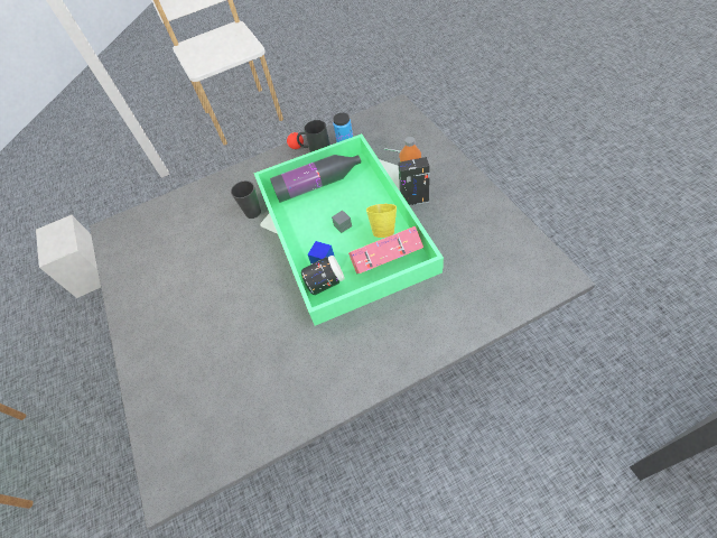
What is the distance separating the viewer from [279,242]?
1468 mm

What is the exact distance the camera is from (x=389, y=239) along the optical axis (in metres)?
1.308

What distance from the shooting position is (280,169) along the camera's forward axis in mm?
1574

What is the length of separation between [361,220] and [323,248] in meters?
0.189

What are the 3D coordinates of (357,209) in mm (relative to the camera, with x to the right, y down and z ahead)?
(-2, -198, 1506)

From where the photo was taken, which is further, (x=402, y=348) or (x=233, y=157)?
(x=233, y=157)

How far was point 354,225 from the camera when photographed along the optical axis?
4.813ft

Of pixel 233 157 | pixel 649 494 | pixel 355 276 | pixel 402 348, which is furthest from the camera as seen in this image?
pixel 233 157

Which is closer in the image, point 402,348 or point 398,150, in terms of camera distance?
point 402,348

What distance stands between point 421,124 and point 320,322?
0.880 m

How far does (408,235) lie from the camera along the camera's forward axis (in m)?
1.315

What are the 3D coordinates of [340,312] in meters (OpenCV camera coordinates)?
(-0.052, 0.121, 1.278)

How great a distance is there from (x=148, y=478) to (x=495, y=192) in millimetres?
1271

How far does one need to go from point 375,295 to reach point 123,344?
743 mm

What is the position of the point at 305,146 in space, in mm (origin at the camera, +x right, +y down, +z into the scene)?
(-195, -450, 1675)

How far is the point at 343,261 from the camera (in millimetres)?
1392

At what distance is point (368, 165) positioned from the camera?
161.7cm

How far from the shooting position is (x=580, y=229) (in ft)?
7.017

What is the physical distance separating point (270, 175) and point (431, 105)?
1.564 metres

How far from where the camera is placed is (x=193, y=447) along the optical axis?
113.0cm

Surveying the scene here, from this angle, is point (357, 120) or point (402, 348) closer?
point (402, 348)

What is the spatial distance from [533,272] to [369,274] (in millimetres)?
469

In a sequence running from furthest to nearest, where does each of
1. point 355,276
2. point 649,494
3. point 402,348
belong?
point 649,494 → point 355,276 → point 402,348
